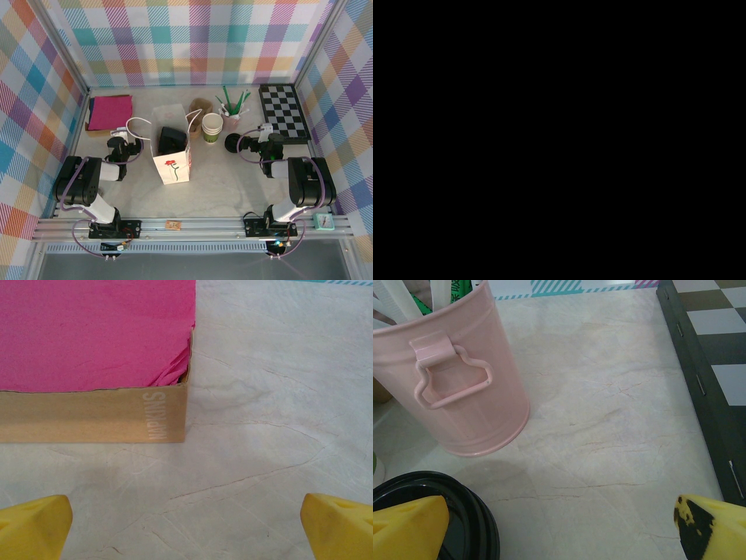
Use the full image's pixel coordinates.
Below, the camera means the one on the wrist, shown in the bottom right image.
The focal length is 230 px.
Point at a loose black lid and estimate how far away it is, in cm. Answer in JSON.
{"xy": [468, 531], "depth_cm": 11.2}
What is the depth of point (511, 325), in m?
0.33
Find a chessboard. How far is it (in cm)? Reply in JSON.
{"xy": [712, 350], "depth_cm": 17.6}
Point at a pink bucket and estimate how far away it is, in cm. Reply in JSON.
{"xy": [460, 378], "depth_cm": 13.6}
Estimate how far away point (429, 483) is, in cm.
13.0
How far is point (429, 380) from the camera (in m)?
0.12
